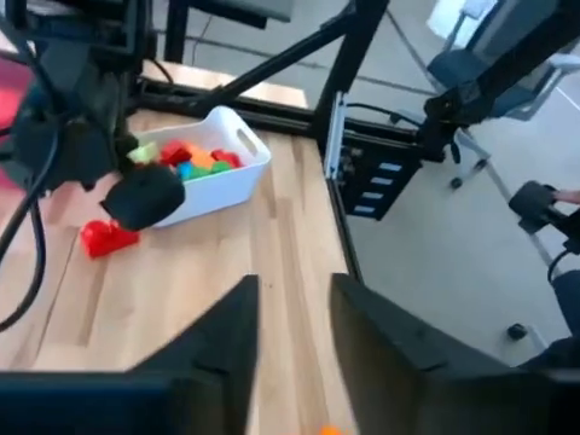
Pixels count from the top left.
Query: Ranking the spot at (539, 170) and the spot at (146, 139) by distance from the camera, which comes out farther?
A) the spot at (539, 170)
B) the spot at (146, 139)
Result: A
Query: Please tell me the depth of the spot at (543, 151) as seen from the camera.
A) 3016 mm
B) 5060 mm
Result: A
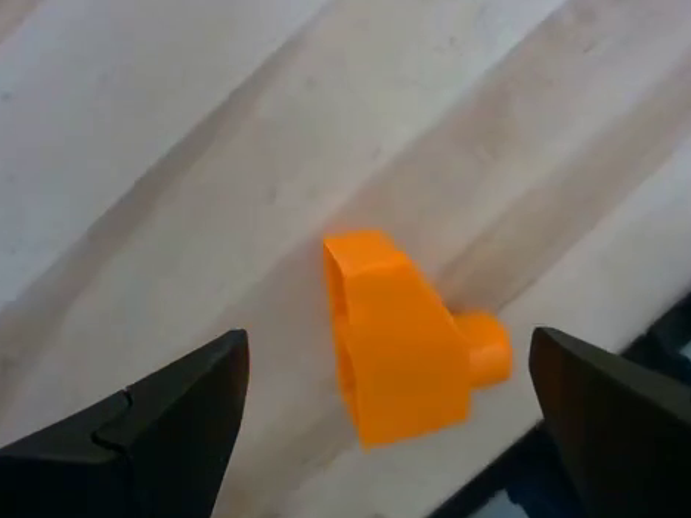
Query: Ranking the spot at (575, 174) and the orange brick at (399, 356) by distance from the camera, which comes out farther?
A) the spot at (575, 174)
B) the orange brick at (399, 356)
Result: A
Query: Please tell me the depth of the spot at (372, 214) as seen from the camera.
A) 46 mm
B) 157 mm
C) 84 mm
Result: B
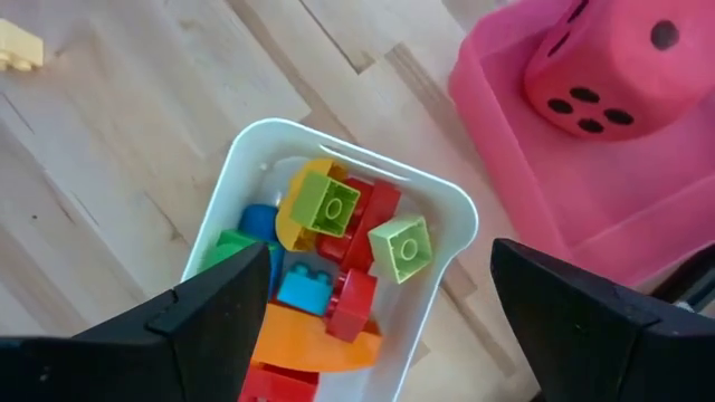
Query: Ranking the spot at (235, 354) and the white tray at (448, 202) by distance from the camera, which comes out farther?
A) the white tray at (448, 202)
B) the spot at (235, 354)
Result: A
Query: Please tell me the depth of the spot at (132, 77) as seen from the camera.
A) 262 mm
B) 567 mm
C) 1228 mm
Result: A
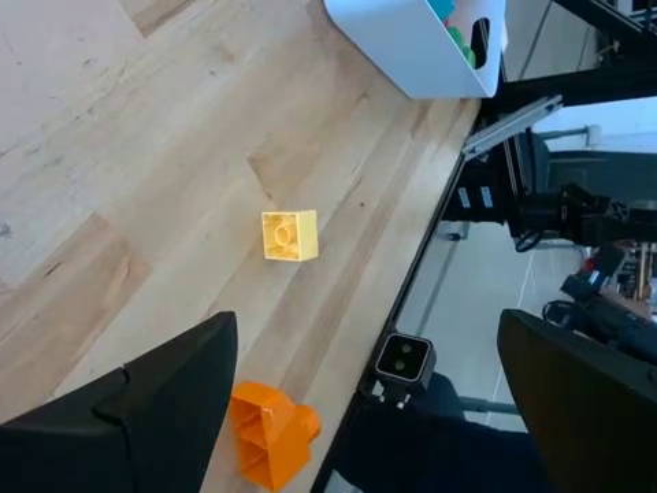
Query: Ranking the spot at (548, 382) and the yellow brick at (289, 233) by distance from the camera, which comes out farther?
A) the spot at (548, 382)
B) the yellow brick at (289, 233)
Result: B
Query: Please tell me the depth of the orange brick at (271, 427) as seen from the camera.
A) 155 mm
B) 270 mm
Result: B
